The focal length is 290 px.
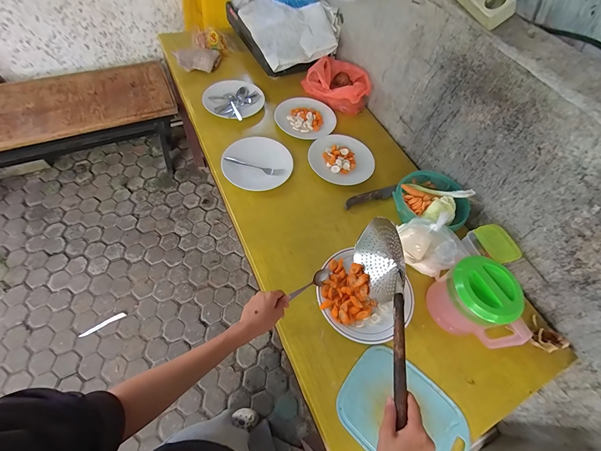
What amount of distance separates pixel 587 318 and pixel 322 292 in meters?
0.599

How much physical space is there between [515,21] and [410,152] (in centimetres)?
41.7

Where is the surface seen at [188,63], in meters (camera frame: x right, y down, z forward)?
(-0.407, -0.588, 1.044)

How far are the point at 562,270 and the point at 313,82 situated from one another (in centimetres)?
91.9

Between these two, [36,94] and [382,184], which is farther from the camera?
[36,94]

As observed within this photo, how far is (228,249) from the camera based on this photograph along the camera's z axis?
5.227ft

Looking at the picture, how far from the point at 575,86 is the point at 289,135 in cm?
69.0

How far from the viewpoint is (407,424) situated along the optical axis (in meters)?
0.382

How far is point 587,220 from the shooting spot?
1.916ft

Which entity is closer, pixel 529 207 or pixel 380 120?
pixel 529 207

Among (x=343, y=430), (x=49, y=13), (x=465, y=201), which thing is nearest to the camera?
(x=343, y=430)

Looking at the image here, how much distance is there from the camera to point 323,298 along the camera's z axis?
0.657 meters

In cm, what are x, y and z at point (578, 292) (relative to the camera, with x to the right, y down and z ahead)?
(62.6, 15.0, 64.7)

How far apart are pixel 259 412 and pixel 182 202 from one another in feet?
3.917

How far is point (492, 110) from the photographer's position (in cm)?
67.8

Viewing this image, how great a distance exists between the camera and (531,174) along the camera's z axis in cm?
64.9

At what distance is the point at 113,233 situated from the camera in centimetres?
161.4

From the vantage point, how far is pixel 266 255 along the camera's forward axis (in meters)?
0.734

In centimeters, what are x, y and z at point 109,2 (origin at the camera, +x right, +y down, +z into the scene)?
(-86.8, -101.6, 130.7)

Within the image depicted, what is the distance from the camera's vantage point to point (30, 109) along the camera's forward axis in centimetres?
128.5

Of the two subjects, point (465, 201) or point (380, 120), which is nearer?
point (465, 201)

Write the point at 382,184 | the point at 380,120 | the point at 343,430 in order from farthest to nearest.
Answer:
the point at 380,120 > the point at 382,184 > the point at 343,430

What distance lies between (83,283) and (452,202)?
5.529 ft
